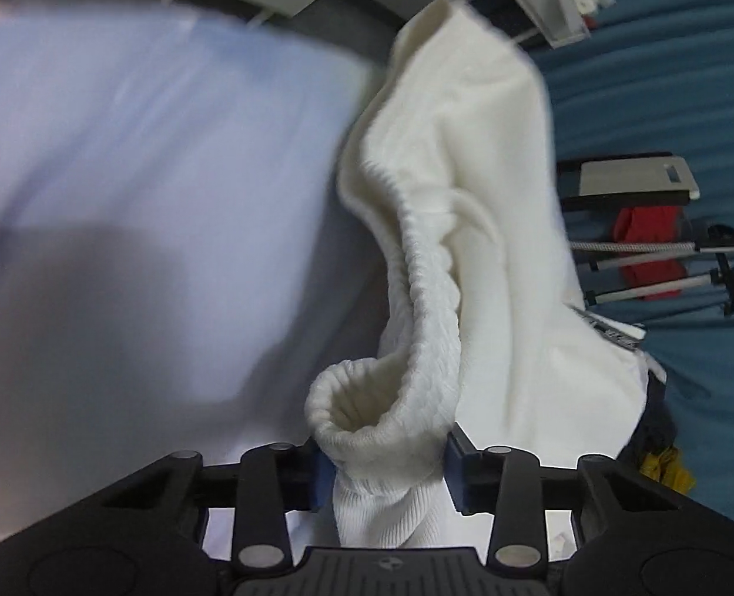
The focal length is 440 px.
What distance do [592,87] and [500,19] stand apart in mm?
476

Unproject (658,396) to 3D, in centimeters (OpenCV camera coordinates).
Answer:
(99.3, 32.4, 124.7)

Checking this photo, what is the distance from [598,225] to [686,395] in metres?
0.717

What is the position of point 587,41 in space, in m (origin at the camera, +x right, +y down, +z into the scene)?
(0.839, -1.020, 1.361)

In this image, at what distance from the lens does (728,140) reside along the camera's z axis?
1.093 metres

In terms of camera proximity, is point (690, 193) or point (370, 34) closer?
point (690, 193)

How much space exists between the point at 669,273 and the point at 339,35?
1.452 metres

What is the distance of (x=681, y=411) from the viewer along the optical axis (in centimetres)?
130.7

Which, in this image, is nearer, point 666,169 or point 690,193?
point 690,193

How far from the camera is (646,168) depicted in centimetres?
110.8

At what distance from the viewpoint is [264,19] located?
3.740 ft

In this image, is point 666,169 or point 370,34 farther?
point 370,34

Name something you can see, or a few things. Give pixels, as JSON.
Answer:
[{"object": "blurred pale sheet", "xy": [122, 178]}, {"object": "rolled ribbed cuff", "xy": [362, 414]}, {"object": "white knit sweater", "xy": [462, 220]}]

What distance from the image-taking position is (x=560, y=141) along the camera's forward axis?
4.917 feet

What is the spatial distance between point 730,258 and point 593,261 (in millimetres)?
507

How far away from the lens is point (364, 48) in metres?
1.604

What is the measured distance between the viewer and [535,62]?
59.19 inches

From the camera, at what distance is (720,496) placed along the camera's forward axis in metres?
1.188
